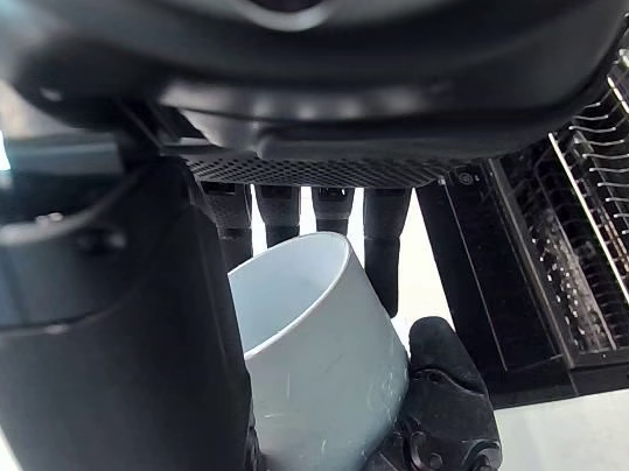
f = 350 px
the point at [335, 375] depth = 9 cm
camera depth of the point at [100, 113] = 5 cm
the point at [369, 150] camera range = 6 cm
the point at [301, 374] observed depth = 8 cm
the point at [384, 211] distance from the point at [100, 113] = 10 cm
sensor-to-point at [112, 57] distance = 4 cm
farther item, the point at [384, 211] vs the point at [309, 11] = The point at [384, 211]
